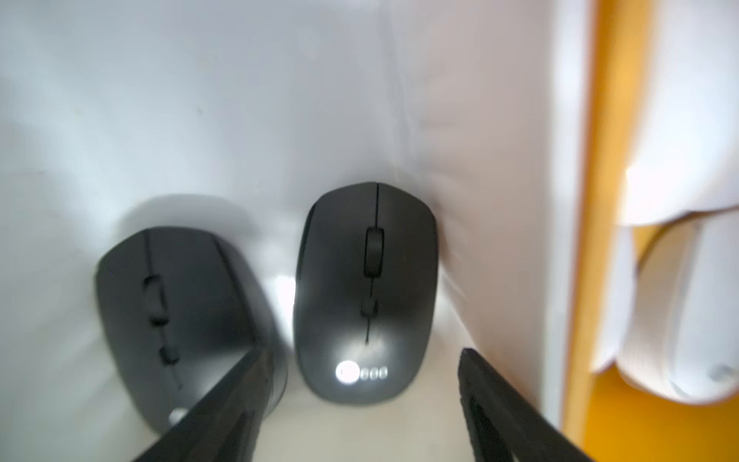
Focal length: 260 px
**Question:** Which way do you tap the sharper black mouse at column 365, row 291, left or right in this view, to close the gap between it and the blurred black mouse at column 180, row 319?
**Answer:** Left

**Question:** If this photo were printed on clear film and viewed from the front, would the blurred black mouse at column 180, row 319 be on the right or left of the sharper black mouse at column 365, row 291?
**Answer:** Left

